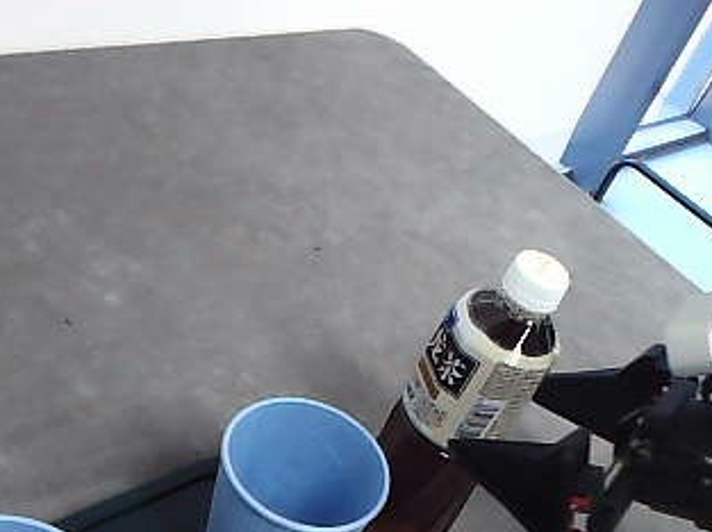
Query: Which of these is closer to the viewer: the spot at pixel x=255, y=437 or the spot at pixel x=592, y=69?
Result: The spot at pixel x=255, y=437.
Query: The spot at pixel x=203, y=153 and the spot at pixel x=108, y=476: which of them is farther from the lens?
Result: It would be the spot at pixel x=203, y=153.
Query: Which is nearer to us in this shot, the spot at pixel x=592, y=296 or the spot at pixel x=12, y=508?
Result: The spot at pixel x=12, y=508 sits closer.
